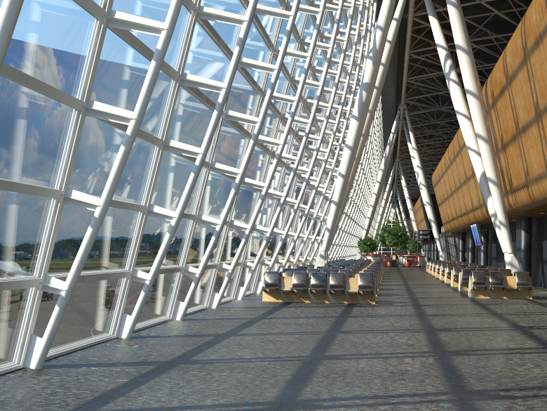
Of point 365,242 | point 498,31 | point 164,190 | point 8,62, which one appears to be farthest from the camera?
point 365,242

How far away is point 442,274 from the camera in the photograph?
3145 centimetres

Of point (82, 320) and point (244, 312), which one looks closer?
point (82, 320)

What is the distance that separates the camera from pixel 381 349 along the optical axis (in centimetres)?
930

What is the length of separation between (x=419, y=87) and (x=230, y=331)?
5087 centimetres

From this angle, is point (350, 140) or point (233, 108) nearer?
point (233, 108)

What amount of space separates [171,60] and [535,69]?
1106 cm

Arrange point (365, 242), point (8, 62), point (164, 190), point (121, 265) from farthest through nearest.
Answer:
point (365, 242)
point (164, 190)
point (121, 265)
point (8, 62)

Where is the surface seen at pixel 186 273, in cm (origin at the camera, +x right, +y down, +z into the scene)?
(-182, 144, 1297)

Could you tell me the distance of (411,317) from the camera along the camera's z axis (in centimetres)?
1375

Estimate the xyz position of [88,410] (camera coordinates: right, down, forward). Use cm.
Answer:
(-172, 190, 564)

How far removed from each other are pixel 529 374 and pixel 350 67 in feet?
57.8

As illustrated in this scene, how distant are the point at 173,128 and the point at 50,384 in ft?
17.5

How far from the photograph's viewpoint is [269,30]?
49.9 ft

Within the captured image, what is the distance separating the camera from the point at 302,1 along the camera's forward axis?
58.1 feet

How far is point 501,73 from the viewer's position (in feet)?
67.9

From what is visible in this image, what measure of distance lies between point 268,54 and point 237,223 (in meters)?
4.24

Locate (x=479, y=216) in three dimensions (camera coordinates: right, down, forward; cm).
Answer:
(1071, 56, 3210)

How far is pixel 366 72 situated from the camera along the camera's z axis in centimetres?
2399

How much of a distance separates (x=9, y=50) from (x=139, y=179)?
12.7 ft

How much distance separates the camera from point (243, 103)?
574 inches

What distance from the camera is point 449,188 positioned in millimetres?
42136

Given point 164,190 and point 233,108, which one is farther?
point 233,108
